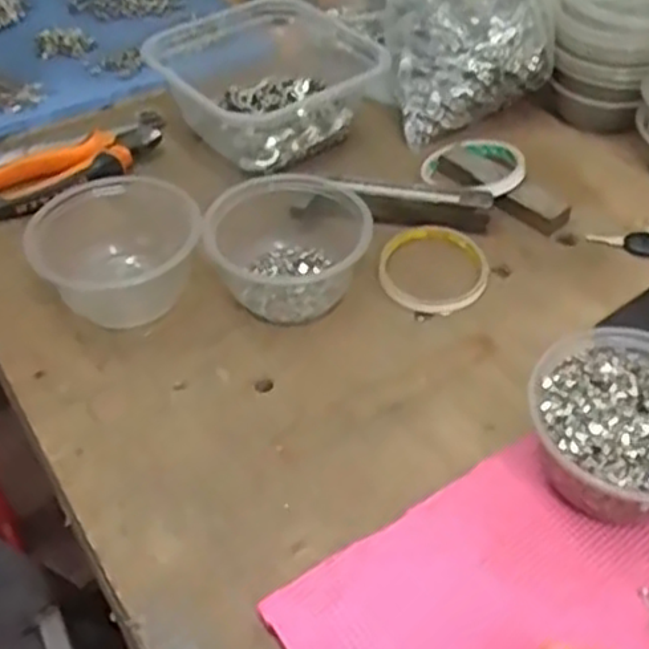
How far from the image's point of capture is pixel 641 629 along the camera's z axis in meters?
0.439

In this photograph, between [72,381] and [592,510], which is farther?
[72,381]

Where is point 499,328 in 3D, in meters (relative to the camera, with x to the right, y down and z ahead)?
(0.125, 0.003, 0.600)

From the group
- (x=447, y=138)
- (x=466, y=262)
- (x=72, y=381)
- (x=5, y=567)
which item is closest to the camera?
(x=72, y=381)

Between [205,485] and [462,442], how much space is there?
161mm

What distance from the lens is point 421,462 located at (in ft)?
1.718

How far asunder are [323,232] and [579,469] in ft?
0.945

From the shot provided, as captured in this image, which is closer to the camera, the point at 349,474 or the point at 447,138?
the point at 349,474

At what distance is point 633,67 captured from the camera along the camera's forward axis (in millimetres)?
705

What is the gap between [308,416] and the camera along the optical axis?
0.552m

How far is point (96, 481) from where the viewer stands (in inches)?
20.27

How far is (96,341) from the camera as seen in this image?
1.949ft

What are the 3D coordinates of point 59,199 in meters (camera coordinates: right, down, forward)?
(-0.188, -0.089, 0.607)

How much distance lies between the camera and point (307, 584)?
1.501 ft

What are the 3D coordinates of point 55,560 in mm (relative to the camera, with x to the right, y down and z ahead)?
(-369, 323, 1203)

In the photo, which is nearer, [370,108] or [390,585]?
[390,585]

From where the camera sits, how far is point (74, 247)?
0.621 meters

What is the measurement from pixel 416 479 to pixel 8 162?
17.37 inches

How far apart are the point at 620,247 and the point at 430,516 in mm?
294

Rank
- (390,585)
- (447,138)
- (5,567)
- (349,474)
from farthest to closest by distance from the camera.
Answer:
1. (5,567)
2. (447,138)
3. (349,474)
4. (390,585)

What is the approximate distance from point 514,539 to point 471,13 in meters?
0.482

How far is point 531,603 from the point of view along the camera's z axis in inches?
17.65

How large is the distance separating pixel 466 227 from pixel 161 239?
0.237 metres
